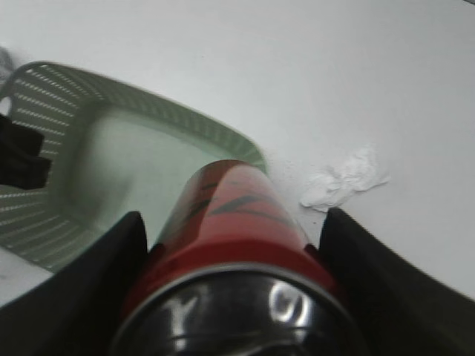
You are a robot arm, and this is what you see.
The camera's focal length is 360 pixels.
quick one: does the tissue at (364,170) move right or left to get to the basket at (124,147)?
Left
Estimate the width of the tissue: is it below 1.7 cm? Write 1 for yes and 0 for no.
0
